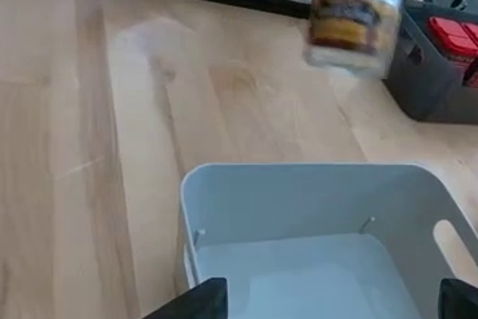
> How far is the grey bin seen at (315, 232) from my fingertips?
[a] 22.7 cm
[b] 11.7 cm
[a]
